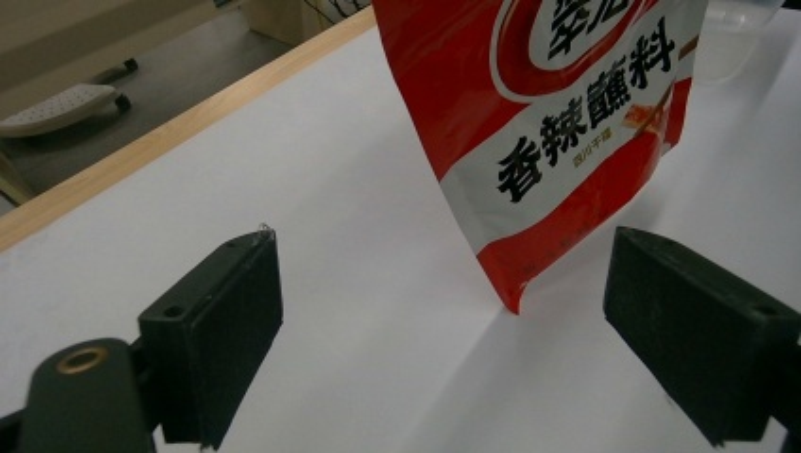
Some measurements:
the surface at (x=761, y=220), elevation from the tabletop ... 0 mm
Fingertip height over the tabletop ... 136 mm
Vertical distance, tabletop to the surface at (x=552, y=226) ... 55 mm
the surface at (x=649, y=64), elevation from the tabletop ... 113 mm
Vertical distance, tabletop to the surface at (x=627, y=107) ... 97 mm
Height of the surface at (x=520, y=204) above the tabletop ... 80 mm
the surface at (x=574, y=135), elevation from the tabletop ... 98 mm
